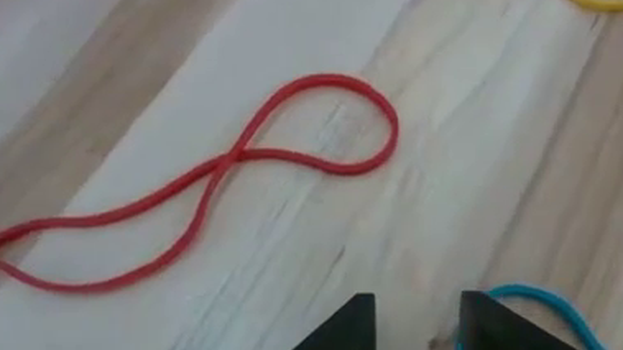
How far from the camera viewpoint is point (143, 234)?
0.444 feet

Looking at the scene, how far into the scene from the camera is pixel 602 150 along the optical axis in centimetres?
13.5

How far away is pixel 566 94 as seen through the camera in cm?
14.3

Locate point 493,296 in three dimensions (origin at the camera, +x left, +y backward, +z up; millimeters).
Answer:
(-43, -121, -29)

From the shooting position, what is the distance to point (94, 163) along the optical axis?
0.475ft

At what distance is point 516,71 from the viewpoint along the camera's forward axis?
14.7cm

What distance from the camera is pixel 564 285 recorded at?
0.396 ft

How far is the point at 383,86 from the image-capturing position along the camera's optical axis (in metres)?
0.148

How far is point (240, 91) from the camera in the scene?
0.494ft

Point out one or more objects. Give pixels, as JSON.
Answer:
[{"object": "blue band", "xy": [574, 322]}, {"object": "red band", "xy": [175, 204]}]

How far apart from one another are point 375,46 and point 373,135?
2.9 cm

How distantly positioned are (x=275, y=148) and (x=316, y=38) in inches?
1.47

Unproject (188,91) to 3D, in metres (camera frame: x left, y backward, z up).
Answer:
(0.033, -0.152, 0.022)

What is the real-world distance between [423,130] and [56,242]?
3.78 inches

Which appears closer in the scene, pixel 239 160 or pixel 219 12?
pixel 239 160

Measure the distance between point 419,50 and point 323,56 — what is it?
27mm
